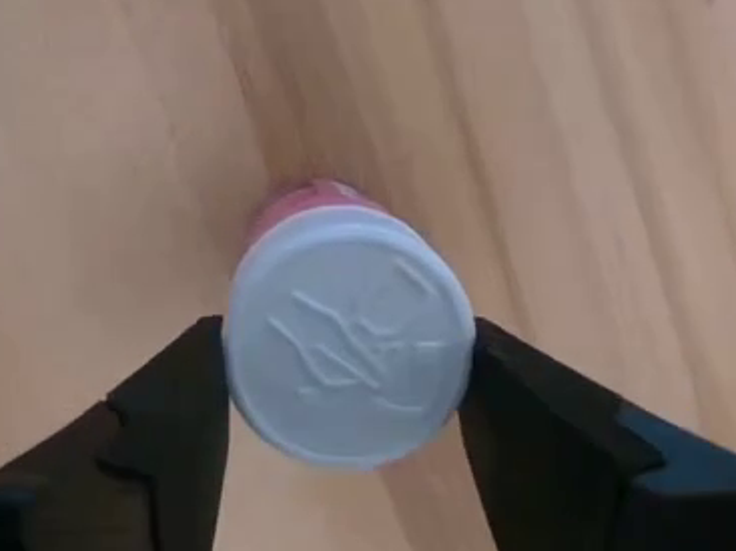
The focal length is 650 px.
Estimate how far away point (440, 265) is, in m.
0.096
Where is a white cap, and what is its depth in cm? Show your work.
Position in the image: (251, 391)
Edge pixels: (298, 456), (395, 219)
Span in the image = √((395 - 298)² + (456 - 219)²) = 256 px
Actual span ≈ 3.9 cm
Distance = focal length · actual span / span in the image = 650 · 3.9 / 256 = 9.9 cm
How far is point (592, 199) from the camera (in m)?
0.170
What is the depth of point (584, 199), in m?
0.170
